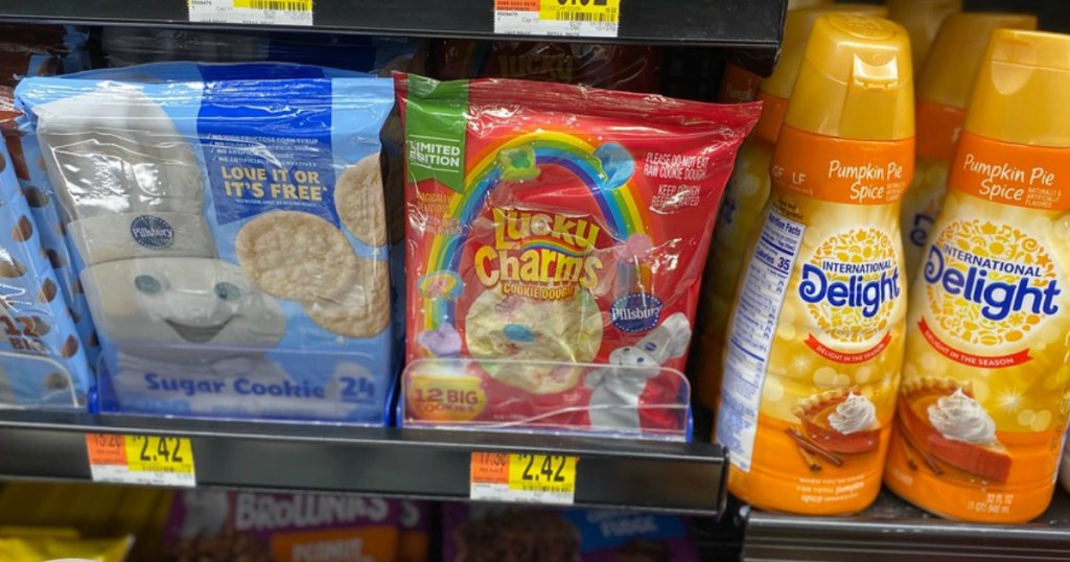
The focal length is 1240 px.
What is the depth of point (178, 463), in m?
0.637
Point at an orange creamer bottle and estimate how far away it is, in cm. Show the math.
Location: (823, 284)
Endpoints: (794, 511), (862, 18)
Apparent size = √((862 − 794)² + (511 − 18)²) = 498 px
True size ≈ 25.0 cm
Depth = focal length × true size ÷ apparent size = 1240 × 25.0 ÷ 498 = 62.2 cm
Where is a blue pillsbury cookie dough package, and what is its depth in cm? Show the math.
Location: (225, 233)
Endpoints: (109, 70), (359, 423)
Apparent size = √((359 − 109)² + (423 − 70)²) = 433 px
True size ≈ 21.4 cm
Depth = focal length × true size ÷ apparent size = 1240 × 21.4 ÷ 433 = 61.3 cm
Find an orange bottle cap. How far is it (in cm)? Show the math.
Location: (855, 80)
Endpoints: (843, 137), (867, 17)
Apparent size = √((867 − 843)² + (137 − 17)²) = 122 px
True size ≈ 5.8 cm
Depth = focal length × true size ÷ apparent size = 1240 × 5.8 ÷ 122 = 59.0 cm
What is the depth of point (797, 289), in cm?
62.3
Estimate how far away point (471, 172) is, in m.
0.600
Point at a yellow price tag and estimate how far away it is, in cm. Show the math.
Location: (141, 460)
Endpoints: (88, 452), (192, 465)
Apparent size = √((192 − 88)² + (465 − 452)²) = 105 px
True size ≈ 5.4 cm
Depth = focal length × true size ÷ apparent size = 1240 × 5.4 ÷ 105 = 63.8 cm
